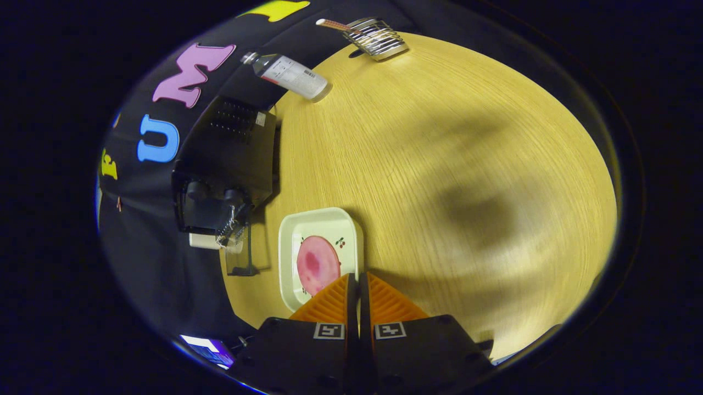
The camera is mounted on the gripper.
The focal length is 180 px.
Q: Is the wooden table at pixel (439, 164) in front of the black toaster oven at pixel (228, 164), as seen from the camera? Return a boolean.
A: true
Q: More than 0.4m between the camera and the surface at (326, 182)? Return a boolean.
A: false
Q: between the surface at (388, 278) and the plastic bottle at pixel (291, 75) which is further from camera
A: the plastic bottle at pixel (291, 75)
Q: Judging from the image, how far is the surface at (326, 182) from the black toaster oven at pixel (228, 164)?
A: 16.3cm
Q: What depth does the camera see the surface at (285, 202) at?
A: 29.1cm
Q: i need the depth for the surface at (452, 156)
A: 13.4cm
